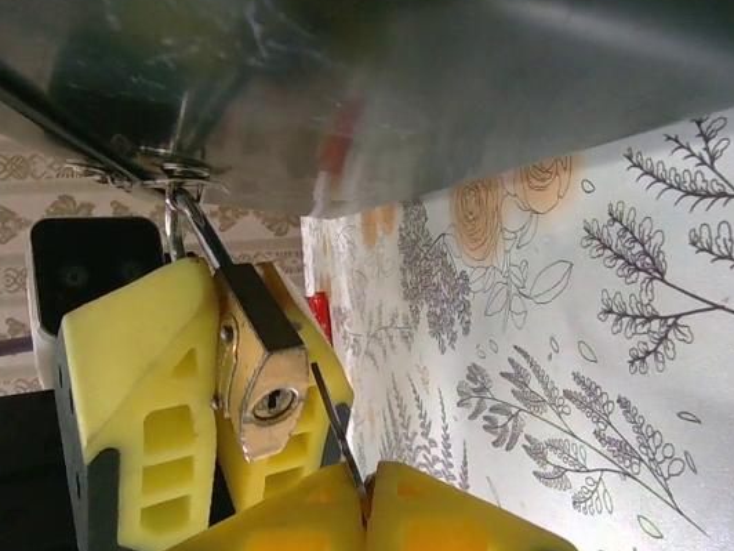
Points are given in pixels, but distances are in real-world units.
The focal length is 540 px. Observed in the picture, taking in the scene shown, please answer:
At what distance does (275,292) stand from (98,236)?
0.106 meters

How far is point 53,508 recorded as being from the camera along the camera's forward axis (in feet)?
0.446

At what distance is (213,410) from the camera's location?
10.9 centimetres

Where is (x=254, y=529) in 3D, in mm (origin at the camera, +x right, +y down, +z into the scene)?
(-15, 33, 69)

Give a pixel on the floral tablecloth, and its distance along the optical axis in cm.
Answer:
[631,303], 10.7 cm

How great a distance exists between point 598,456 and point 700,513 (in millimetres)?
28

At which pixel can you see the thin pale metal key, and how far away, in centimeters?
(338, 430), 12.5 centimeters

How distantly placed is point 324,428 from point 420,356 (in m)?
0.122

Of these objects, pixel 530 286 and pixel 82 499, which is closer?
pixel 82 499

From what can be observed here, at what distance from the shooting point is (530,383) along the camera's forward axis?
14.9 centimetres

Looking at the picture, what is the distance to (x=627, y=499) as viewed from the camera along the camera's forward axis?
0.112 metres

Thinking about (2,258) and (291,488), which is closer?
(291,488)

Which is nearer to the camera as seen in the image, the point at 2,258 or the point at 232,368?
the point at 232,368

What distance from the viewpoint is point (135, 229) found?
0.626 feet

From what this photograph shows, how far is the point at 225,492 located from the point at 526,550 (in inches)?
3.53

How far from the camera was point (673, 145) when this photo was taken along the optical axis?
0.095 meters

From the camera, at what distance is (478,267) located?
17.7cm

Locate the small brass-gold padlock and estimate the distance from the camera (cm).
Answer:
(260,358), 9.1 cm

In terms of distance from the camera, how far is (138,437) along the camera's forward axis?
3.98 inches

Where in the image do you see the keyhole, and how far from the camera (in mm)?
[275, 402], 100 mm

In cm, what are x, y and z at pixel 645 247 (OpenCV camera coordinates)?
(5.3, -0.5, 10.3)
